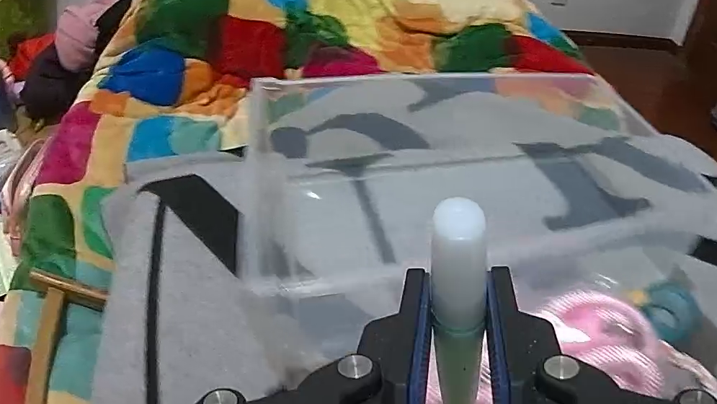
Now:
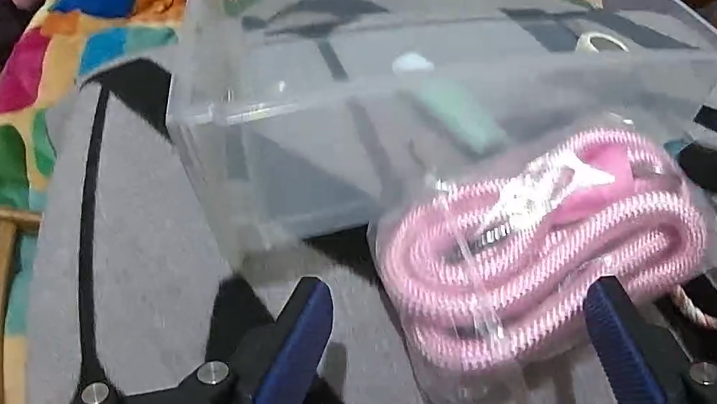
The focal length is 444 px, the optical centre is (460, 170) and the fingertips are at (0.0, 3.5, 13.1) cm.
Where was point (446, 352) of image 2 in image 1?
out of view
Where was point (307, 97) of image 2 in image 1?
[351, 275]
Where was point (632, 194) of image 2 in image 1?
[602, 350]
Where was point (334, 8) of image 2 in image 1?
[369, 128]
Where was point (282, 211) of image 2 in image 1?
[321, 341]
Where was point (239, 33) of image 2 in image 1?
[283, 164]
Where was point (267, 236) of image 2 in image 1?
[307, 358]
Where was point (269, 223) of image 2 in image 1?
[310, 349]
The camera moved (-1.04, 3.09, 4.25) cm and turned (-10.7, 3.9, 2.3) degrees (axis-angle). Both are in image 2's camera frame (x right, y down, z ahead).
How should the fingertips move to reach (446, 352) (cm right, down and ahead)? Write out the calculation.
Match in image 1: out of view, so can't triangulate
Estimated depth: about 12.0 cm
Right of the camera: about -0.4 cm
Down from the camera: about 5.2 cm
From the fingertips = (right, down, depth) - fingertips = (-0.4, 5.2, 12.0) - (0.0, 3.5, 13.1) = (-0.4, 1.7, -1.1) cm
Is that point where the fingertips would close? maybe
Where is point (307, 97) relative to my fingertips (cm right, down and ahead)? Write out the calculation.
Match in image 1: (351, 275)
Lens distortion: too large to triangulate
Estimated depth: about 11.6 cm
Right of the camera: about -4.2 cm
Down from the camera: about -2.0 cm
From the fingertips = (right, down, depth) - fingertips = (-4.2, -2.0, 11.6) - (0.0, 3.5, 13.1) = (-4.2, -5.5, -1.5) cm
Is that point where the fingertips would close? no
